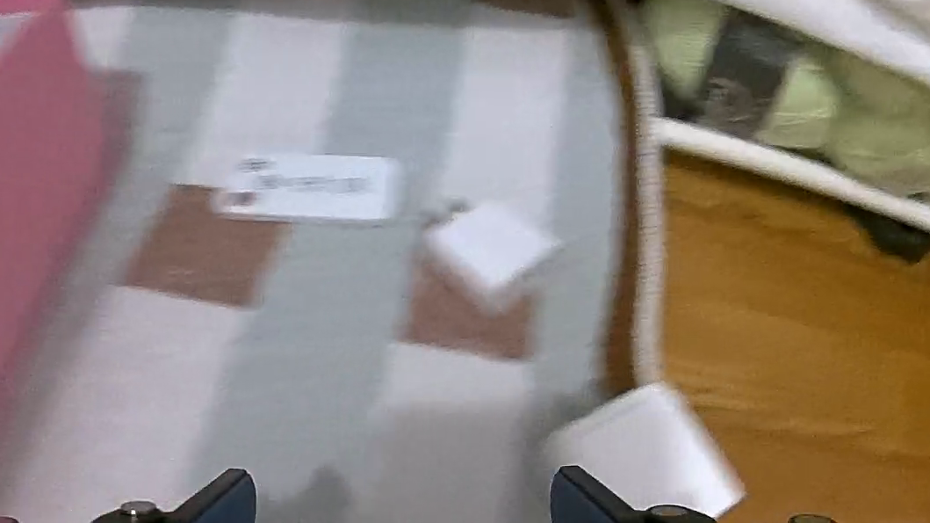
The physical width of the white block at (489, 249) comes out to 4.3 centimetres.
